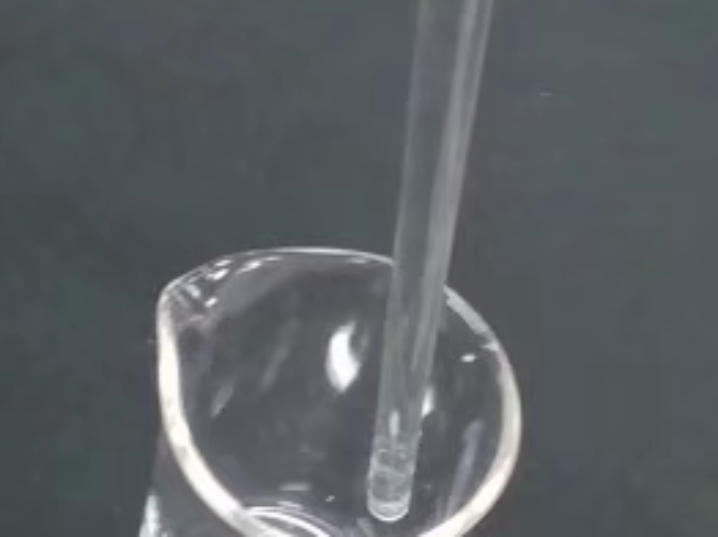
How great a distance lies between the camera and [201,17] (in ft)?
1.687

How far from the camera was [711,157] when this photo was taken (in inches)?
20.33

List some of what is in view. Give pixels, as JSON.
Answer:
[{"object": "small clear beaker", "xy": [313, 521]}, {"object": "rod", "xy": [431, 179]}]

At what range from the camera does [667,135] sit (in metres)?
0.519

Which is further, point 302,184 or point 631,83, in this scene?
point 631,83

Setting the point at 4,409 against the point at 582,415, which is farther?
the point at 582,415

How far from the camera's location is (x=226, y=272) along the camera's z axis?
0.341m

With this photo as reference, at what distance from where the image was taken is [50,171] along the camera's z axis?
1.536ft

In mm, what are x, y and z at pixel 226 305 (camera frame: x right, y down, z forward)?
(-27, 8, 343)

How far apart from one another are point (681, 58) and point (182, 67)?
6.35 inches

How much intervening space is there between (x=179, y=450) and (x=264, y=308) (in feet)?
0.156

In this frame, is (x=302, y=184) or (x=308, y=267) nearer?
(x=308, y=267)

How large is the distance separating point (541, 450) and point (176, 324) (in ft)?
0.473

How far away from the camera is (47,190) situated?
464 mm

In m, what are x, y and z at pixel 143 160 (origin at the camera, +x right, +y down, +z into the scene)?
(-0.062, -0.031, 0.477)

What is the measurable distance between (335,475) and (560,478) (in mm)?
75

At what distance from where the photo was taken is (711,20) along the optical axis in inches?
21.75

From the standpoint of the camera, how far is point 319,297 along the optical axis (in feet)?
1.142
